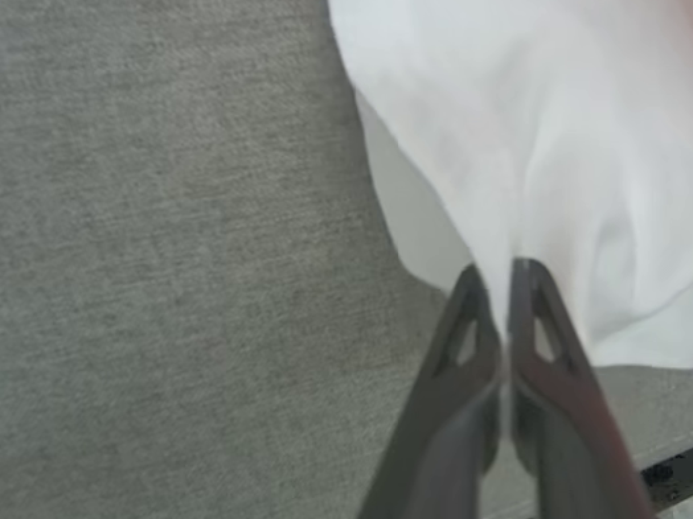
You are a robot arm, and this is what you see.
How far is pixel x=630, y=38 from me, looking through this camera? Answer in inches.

Approximately 5 in.

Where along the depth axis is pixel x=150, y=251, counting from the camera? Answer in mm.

Depth: 139 mm.

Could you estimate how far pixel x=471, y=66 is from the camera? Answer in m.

The depth is 0.13 m.

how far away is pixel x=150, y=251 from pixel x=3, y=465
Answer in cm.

Close to 5 cm.

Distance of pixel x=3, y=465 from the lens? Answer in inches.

That's 6 in.

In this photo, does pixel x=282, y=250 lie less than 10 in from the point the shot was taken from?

Yes.

